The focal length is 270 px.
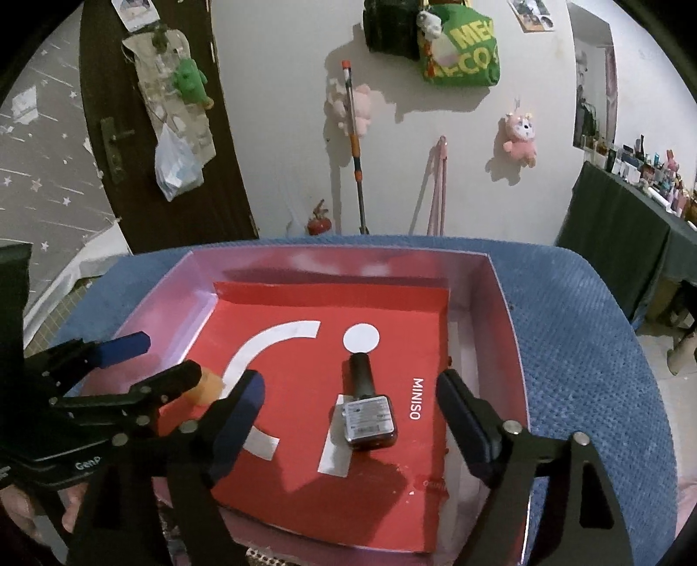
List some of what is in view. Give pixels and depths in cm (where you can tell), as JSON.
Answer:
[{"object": "dark door", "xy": [131, 130]}, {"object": "bottle", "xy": [368, 409], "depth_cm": 16.7}, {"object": "box", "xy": [501, 305], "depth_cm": 16.3}]

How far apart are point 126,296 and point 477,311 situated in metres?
0.518

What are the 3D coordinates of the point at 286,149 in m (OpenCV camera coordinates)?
(-0.319, -0.780, 1.169)

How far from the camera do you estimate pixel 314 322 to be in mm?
258

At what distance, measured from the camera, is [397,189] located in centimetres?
121.8

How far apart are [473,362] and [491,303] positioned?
0.172 feet

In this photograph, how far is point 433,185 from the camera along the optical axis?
1.159m

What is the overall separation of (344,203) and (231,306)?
1.177 m

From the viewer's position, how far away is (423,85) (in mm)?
826

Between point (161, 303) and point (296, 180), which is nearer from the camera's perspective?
point (161, 303)

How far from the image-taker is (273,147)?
1170 millimetres

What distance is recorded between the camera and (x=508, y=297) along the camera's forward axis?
0.259m

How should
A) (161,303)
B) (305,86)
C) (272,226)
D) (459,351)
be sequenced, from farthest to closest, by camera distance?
1. (272,226)
2. (305,86)
3. (161,303)
4. (459,351)

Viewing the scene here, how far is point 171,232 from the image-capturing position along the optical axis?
88.0 centimetres

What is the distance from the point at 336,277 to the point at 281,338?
79mm

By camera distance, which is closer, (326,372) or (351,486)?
(351,486)

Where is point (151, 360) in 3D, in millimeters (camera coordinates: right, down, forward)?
(-206, 60, 218)

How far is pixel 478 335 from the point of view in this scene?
0.203 m
